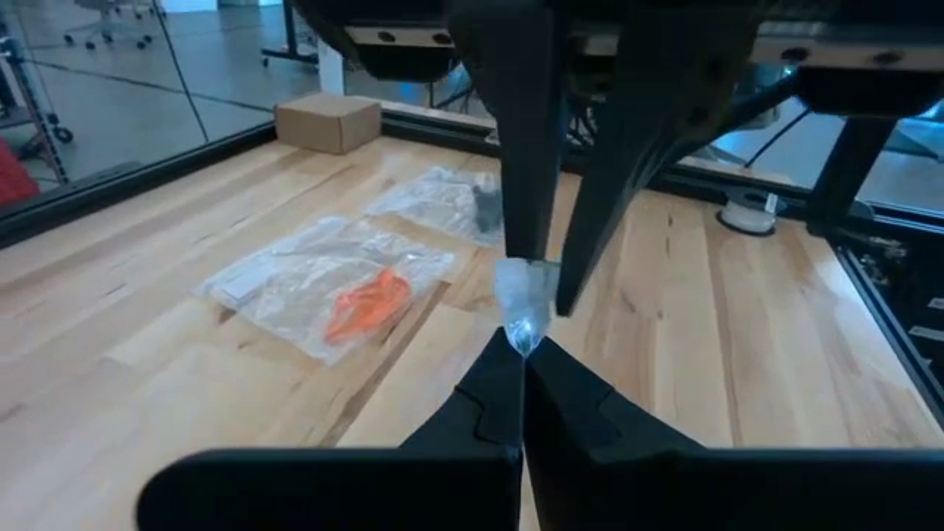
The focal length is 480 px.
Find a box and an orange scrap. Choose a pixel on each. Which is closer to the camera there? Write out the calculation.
Box: pixel (326, 123), depth ≈ 62.6 cm
Orange scrap: pixel (372, 303), depth ≈ 37.5 cm
Depths: 37.5 < 62.6
Closer: orange scrap
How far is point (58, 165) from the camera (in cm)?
112.9
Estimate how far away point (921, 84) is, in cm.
13.2
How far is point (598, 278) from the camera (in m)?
0.44
